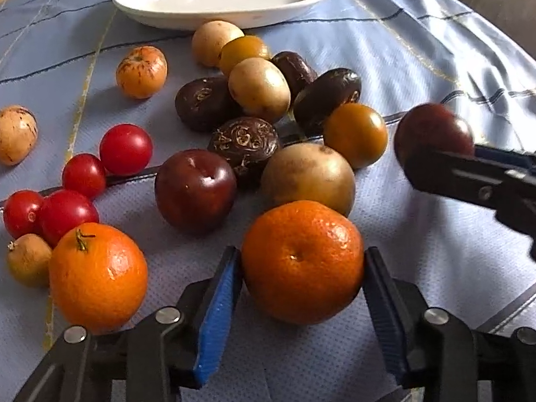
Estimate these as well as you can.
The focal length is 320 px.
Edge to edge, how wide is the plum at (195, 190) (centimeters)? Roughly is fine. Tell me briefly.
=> The plum at (195, 190) measures 4 centimeters across.
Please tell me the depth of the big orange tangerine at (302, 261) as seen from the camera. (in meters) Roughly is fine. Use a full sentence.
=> The range from the camera to the big orange tangerine at (302, 261) is 0.10 meters.
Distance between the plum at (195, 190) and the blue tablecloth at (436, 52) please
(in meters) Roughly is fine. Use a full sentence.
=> A string stretched from the plum at (195, 190) to the blue tablecloth at (436, 52) would measure 0.29 meters.
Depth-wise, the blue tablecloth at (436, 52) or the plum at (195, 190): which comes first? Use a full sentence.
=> Of the blue tablecloth at (436, 52) and the plum at (195, 190), the one in front from the camera's view is the plum.
